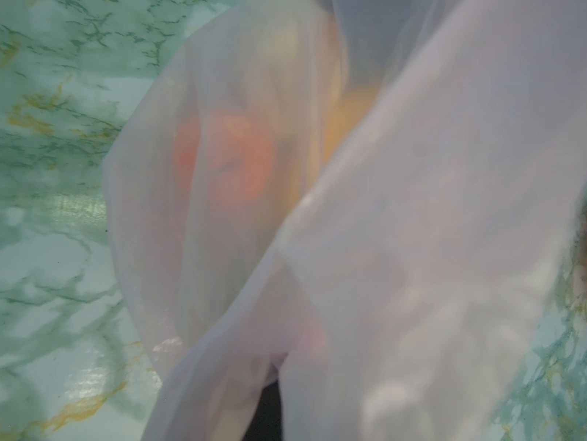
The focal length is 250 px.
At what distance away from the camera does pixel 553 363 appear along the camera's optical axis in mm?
367

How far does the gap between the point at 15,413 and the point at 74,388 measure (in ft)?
0.075

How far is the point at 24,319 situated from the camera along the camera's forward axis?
125 mm

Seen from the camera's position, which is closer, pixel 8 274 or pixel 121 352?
pixel 8 274

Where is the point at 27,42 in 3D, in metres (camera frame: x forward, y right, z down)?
(0.116, -0.132, -0.082)

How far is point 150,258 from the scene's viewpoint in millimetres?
146

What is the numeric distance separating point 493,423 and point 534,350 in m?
0.111

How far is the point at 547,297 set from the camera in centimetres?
35.3

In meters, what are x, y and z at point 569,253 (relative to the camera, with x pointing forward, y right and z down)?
(0.378, 0.416, 0.047)

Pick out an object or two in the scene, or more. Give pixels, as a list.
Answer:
- orange [227,160]

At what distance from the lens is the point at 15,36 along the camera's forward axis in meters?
0.114

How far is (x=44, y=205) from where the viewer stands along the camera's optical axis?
124 mm

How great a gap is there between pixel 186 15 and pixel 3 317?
17.9 centimetres

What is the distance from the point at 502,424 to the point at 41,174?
1.627 ft

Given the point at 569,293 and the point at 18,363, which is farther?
the point at 569,293

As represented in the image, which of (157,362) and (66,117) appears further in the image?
(157,362)

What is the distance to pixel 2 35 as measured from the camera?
0.367 ft

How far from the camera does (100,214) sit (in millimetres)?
134
